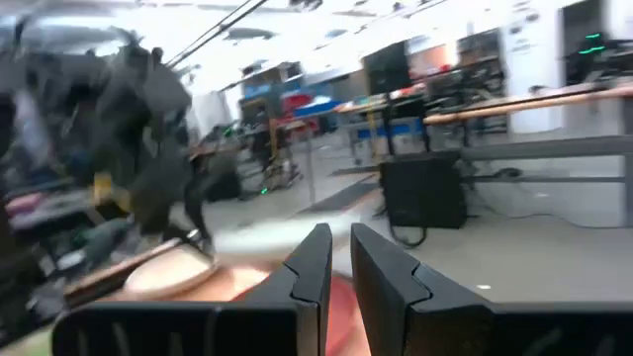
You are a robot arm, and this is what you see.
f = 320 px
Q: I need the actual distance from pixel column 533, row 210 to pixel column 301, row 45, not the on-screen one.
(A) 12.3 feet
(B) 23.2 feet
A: A
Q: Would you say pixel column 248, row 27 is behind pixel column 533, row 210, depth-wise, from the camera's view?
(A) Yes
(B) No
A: A
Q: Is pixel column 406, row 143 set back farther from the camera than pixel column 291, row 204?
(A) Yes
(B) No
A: B
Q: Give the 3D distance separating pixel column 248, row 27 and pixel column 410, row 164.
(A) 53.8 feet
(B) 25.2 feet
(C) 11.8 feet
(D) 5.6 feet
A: C
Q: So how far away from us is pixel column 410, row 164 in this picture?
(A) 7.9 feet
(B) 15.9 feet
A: A
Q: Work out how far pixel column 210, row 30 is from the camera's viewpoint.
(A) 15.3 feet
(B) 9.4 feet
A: A
